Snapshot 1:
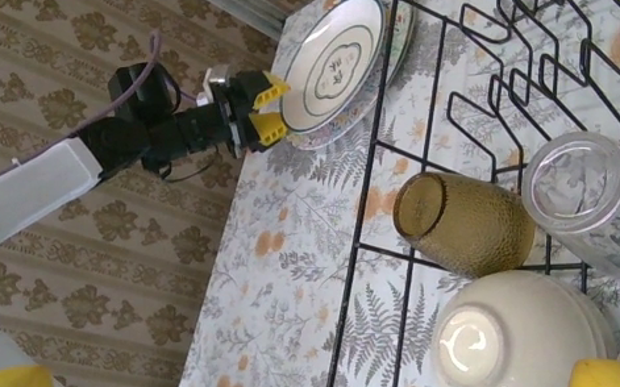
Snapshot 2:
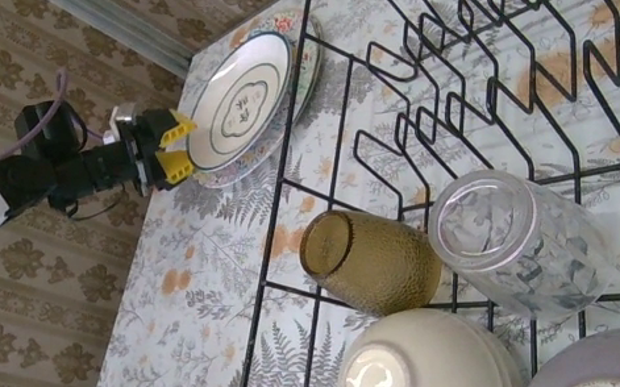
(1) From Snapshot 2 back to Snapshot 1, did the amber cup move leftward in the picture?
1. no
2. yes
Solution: 1
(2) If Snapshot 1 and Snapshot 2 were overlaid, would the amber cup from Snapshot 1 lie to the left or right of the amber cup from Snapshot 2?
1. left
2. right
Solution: 2
